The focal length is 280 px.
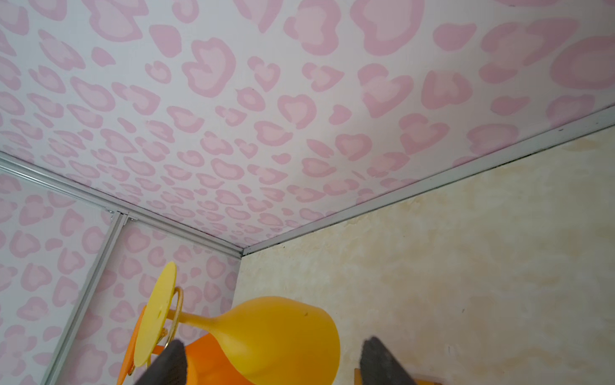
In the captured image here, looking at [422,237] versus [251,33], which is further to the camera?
[422,237]

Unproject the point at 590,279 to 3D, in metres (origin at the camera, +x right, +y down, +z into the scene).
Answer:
(0.267, 0.078, 0.310)

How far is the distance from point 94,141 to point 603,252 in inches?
31.15

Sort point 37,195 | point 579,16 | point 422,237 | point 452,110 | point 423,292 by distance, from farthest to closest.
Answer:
1. point 37,195
2. point 422,237
3. point 423,292
4. point 452,110
5. point 579,16

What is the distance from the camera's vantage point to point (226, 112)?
44.2 centimetres

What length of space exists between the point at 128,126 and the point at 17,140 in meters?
0.34

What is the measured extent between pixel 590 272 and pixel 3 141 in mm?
1042

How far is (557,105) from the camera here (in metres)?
0.37

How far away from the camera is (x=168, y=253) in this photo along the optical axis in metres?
0.84

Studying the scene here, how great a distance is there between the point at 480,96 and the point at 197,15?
35.2 cm

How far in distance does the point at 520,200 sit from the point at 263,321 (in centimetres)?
33.6

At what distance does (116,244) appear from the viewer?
74.7 centimetres

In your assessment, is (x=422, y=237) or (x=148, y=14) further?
(x=422, y=237)

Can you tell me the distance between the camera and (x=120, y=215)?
2.470 ft

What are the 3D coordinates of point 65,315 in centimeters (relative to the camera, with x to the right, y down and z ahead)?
(-61.2, 29.1, 63.3)

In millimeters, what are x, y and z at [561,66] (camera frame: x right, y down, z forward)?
(261, -123, 335)

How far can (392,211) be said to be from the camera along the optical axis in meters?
0.52

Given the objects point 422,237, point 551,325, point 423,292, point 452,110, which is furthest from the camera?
point 422,237

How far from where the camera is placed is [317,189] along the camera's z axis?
0.59 m

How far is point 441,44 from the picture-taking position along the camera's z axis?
32.5 cm

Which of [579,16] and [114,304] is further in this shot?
[114,304]

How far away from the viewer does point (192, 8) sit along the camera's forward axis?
1.028 feet

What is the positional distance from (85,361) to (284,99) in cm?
77.5
